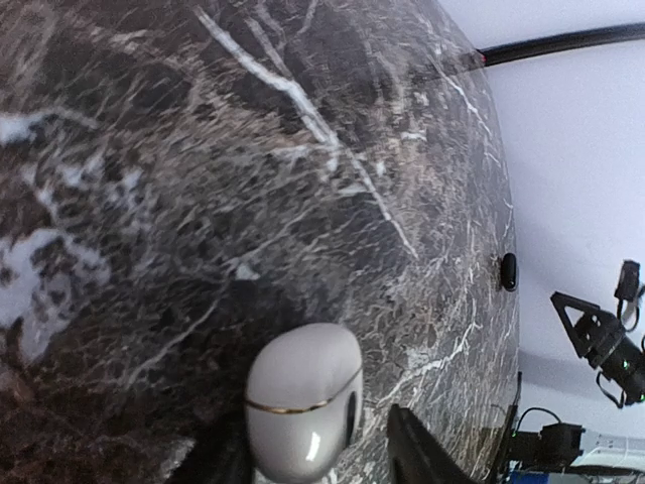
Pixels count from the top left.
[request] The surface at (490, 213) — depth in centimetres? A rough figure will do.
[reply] 39
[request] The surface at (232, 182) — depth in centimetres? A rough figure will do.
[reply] 10
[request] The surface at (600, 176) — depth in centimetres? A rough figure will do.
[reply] 52
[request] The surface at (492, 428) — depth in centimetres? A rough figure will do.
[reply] 41
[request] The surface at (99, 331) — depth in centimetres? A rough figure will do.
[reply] 7
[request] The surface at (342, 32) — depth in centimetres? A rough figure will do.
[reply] 15
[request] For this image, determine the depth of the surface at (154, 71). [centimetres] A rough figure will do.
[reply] 8
